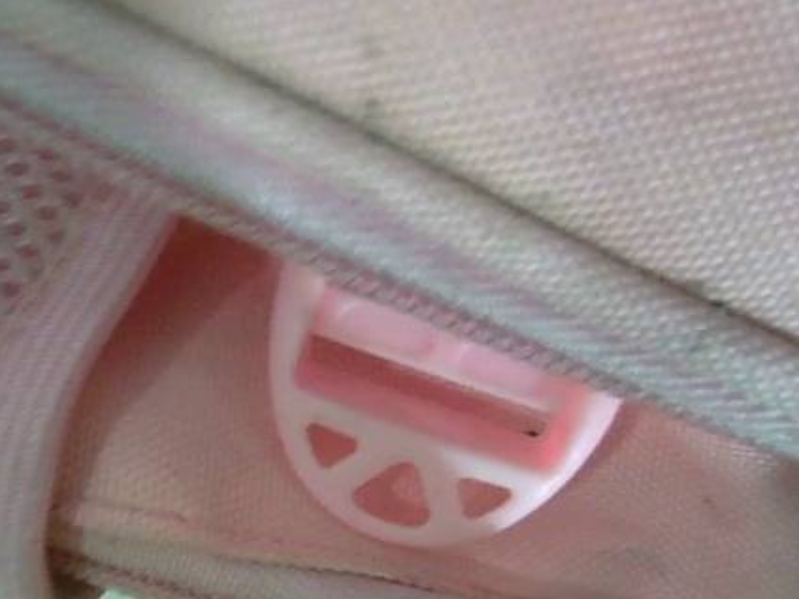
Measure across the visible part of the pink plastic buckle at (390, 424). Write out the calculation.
True span ≈ 2.7 cm
Opposite edges: (272, 375), (554, 492)
Apparent span = √((554 − 272)² + (492 − 375)²) = 305 px
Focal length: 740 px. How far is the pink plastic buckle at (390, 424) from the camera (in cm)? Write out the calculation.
Distance from the camera = focal length × true span / apparent span = 740 × 2.7 / 305 = 6.6 cm
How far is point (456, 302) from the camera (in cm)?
5.0
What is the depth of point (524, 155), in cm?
4.6
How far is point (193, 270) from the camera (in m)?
0.067
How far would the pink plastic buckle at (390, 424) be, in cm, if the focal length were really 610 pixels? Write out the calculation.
Distance from the camera = focal length × true span / apparent span = 610 × 2.7 / 305 = 5.4 cm
